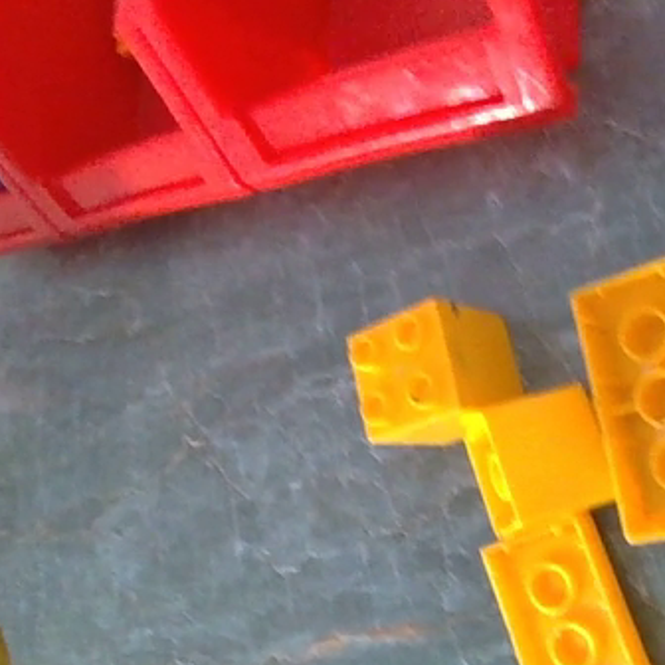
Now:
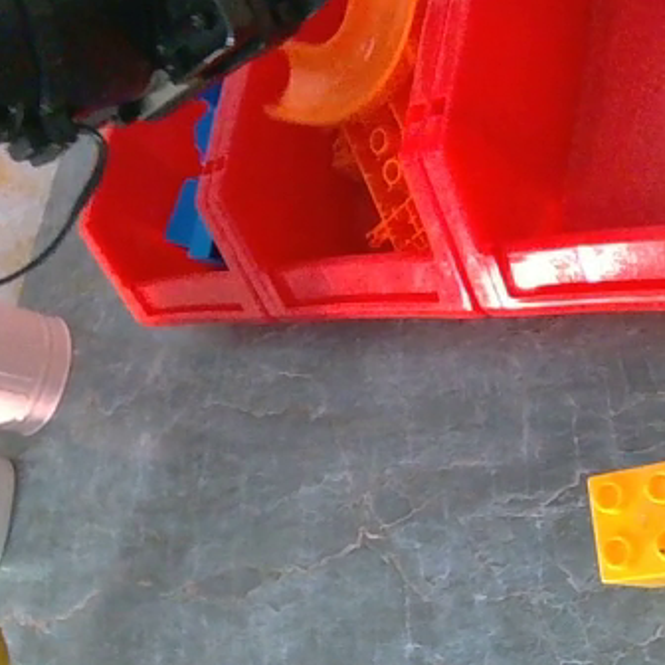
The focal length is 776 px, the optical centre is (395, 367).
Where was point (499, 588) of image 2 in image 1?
[312, 473]
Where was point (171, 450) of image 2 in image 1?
[8, 393]
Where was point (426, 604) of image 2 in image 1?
[249, 502]
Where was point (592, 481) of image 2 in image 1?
[352, 341]
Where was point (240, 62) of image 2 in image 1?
moved
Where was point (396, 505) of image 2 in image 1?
[213, 408]
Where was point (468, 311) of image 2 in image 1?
[236, 189]
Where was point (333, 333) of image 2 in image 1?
[138, 243]
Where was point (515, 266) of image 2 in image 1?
[265, 128]
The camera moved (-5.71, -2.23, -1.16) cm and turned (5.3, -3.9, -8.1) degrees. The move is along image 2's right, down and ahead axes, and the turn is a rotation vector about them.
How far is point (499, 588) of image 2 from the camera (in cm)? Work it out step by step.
Match in image 1: (312, 473)
Lens distortion: small
With the camera's turn undone = (312, 473) rotated by (-5.3, 3.9, 8.1) degrees = (345, 537)
Parallax in x = 345 − 499 = -154 px
Pixels from centre = 345 − 395 = -50 px
Depth = (focal length × move right − pixels from centre × move ahead) ÷ parallax = (776 × (-5.71) − (-50) × (-1.16)) ÷ (-154) = (-4430.96 − 58) ÷ (-154) = -4488.96 ÷ (-154) = 29.1 cm
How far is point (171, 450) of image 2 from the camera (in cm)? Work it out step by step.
Match in image 1: (8, 393)
Lens distortion: small
With the camera's turn undone = (8, 393) rotated by (-5.3, 3.9, 8.1) degrees = (66, 413)
Parallax in x = 66 − 171 = -105 px
Pixels from centre = 66 − 395 = -329 px
Depth = (focal length × move right − pixels from centre × move ahead) ÷ parallax = (776 × (-5.71) − (-329) × (-1.16)) ÷ (-105) = (-4430.96 − 381.64) ÷ (-105) = -4812.6 ÷ (-105) = 45.8 cm
